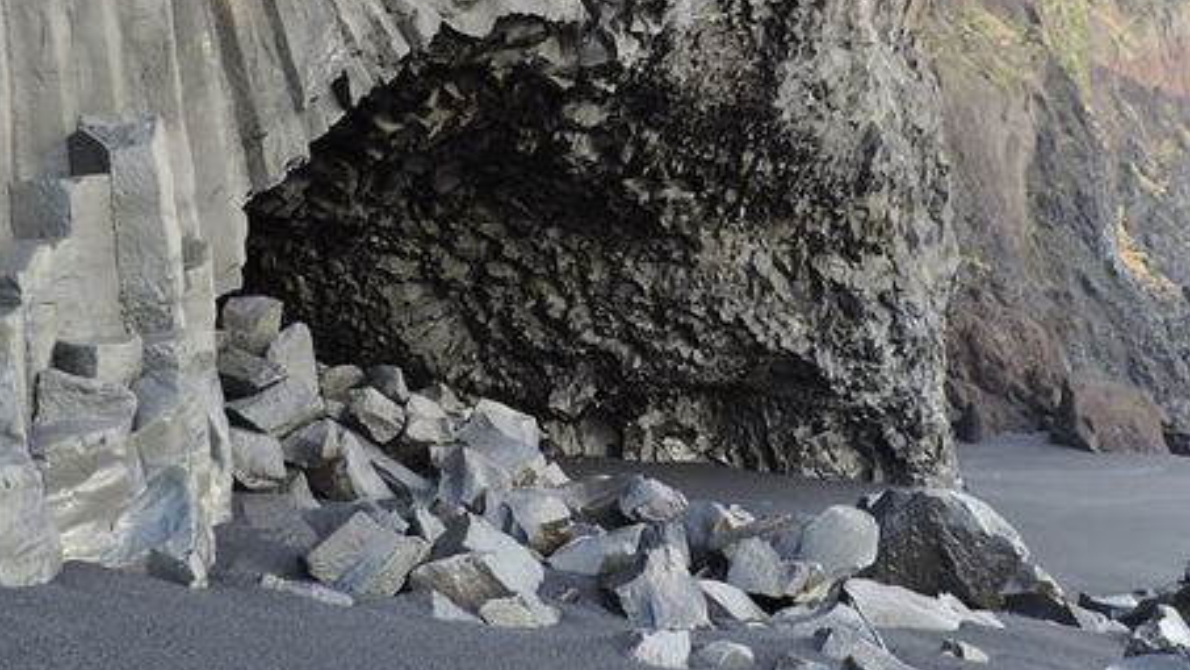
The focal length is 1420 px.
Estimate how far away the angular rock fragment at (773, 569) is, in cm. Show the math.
Opposite edges: (725, 547), (817, 594)
Physical size ~ 40.9 cm
Size in the image = sqrt((817 - 725)**2 + (594 - 547)**2) = 103 px
Depth = focal length * physical size / size in the image = 1420 * 40.9 / 103 = 563.9 cm
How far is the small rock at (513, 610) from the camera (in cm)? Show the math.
Opposite edges: (477, 611), (559, 614)
Physical size ~ 25.2 cm
Size in the image = sqrt((559 - 477)**2 + (614 - 611)**2) = 82 px
Depth = focal length * physical size / size in the image = 1420 * 25.2 / 82 = 436.4 cm
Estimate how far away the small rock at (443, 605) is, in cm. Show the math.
Opposite edges: (410, 591), (477, 625)
Physical size ~ 23.1 cm
Size in the image = sqrt((477 - 410)**2 + (625 - 591)**2) = 75 px
Depth = focal length * physical size / size in the image = 1420 * 23.1 / 75 = 437.4 cm
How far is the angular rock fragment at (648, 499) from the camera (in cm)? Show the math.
Opposite edges: (616, 502), (689, 502)
Physical size ~ 36.2 cm
Size in the image = 689 - 616 = 73 px
Depth = focal length * physical size / size in the image = 1420 * 36.2 / 73 = 704.2 cm
